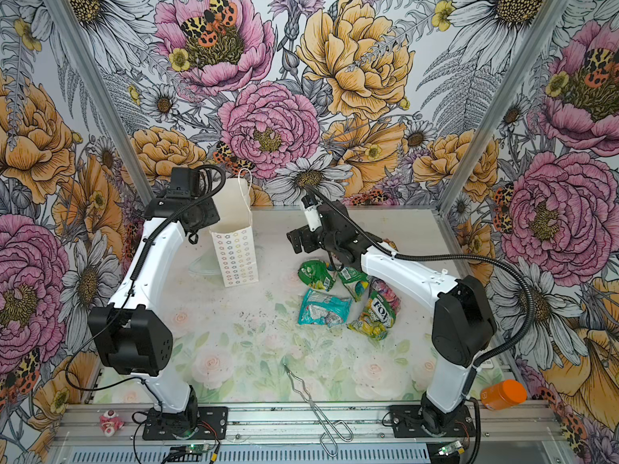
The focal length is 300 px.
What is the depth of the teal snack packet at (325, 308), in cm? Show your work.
Opposite edges: (321, 324), (329, 293)
Physical span: about 9.7 cm
Span in the image = sqrt((329 - 321)^2 + (324 - 293)^2) = 32 px
Depth = focal length * physical span / span in the image = 300 * 9.7 / 32 = 90.9 cm
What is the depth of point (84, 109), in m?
0.852
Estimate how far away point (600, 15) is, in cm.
65.0
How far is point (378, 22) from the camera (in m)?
0.788
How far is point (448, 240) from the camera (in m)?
1.164
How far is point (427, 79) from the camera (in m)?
0.895
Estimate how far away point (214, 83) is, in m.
0.900
